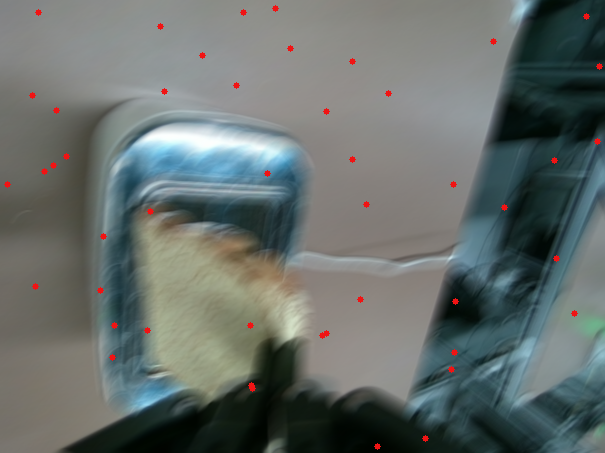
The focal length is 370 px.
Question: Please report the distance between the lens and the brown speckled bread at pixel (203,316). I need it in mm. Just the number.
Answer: 183

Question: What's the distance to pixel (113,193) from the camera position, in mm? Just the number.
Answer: 233

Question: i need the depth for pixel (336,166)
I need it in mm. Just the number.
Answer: 542

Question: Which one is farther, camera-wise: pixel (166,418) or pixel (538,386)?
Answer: pixel (538,386)

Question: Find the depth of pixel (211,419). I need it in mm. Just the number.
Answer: 110

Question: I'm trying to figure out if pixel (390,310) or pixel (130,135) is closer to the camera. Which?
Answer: pixel (130,135)

